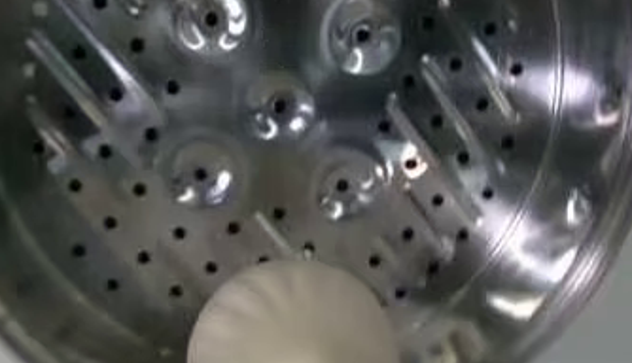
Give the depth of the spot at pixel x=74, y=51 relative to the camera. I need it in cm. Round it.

29 cm.

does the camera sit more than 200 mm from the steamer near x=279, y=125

Yes.

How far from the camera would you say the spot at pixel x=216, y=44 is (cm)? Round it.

29 cm.

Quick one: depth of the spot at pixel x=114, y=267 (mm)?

307 mm.

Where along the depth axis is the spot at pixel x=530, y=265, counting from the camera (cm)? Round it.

30 cm.

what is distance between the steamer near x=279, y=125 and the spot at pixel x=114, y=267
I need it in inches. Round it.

4 in.

